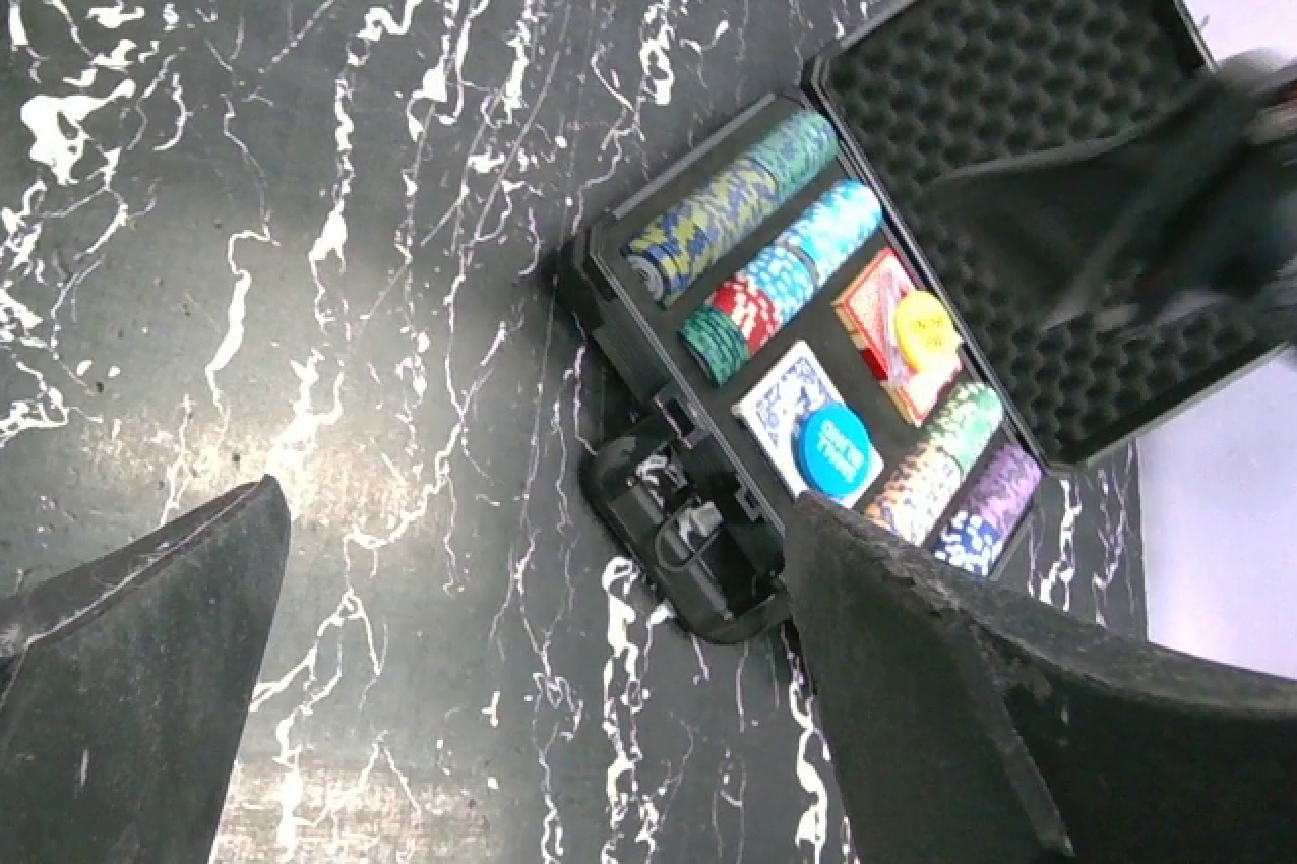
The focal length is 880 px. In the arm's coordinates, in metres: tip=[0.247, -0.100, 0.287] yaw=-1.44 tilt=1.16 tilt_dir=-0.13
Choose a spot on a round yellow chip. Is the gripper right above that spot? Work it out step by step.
Round yellow chip: at (923, 328)
Going straight down, the gripper lands at: (223, 553)
Error right in the picture ≈ 0.375 m
Error up in the picture ≈ 0.135 m
Picture right, in the arm's axes = (cos(yaw), sin(yaw)) = (cos(-1.44), sin(-1.44)) = (0.130, -0.991)
Picture up, in the arm's axes = (-sin(yaw), cos(yaw)) = (0.991, 0.130)
Move = error right × picture right + error up × picture up = 0.375 × (0.130, -0.991) + 0.135 × (0.991, 0.130) = (0.183, -0.354) m
Target = tip + move = (0.247, -0.100) + (0.183, -0.354) = (0.430, -0.454) m
Length of the move = √(0.183² + (-0.354)²) = 0.399 m
Lined up (within 0.02 m)? 0.399 ≥ 0.02, so no
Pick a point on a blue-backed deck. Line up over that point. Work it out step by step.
Blue-backed deck: at (775, 395)
Going straight down, the gripper lands at: (223, 553)
Error right in the picture ≈ 0.270 m
Error up in the picture ≈ 0.087 m
Picture right, in the arm's axes = (cos(yaw), sin(yaw)) = (cos(-1.44), sin(-1.44)) = (0.130, -0.991)
Picture up, in the arm's axes = (-sin(yaw), cos(yaw)) = (0.991, 0.130)
Move = error right × picture right + error up × picture up = 0.270 × (0.130, -0.991) + 0.087 × (0.991, 0.130) = (0.121, -0.256) m
Target = tip + move = (0.247, -0.100) + (0.121, -0.256) = (0.368, -0.356) m
Length of the move = √(0.121² + (-0.256)²) = 0.283 m
Lined up before the move (within 0.02 m)? 0.283 ≥ 0.02, so no
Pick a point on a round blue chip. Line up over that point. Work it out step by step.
Round blue chip: at (832, 450)
Going straight down, the gripper lands at: (223, 553)
Error right in the picture ≈ 0.293 m
Error up in the picture ≈ 0.056 m
Picture right, in the arm's axes = (cos(yaw), sin(yaw)) = (cos(-1.44), sin(-1.44)) = (0.130, -0.991)
Picture up, in the arm's axes = (-sin(yaw), cos(yaw)) = (0.991, 0.130)
Move = error right × picture right + error up × picture up = 0.293 × (0.130, -0.991) + 0.056 × (0.991, 0.130) = (0.094, -0.283) m
Target = tip + move = (0.247, -0.100) + (0.094, -0.283) = (0.341, -0.383) m
Length of the move = √(0.094² + (-0.283)²) = 0.298 m
Lined up before the move (within 0.02 m)? 0.298 ≥ 0.02, so no
